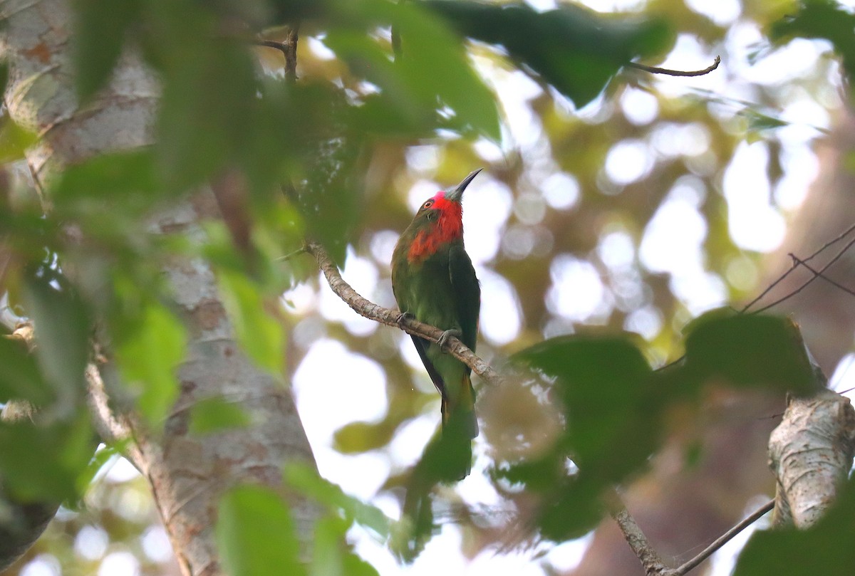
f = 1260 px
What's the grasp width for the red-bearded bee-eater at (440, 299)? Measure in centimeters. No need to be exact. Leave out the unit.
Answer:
9
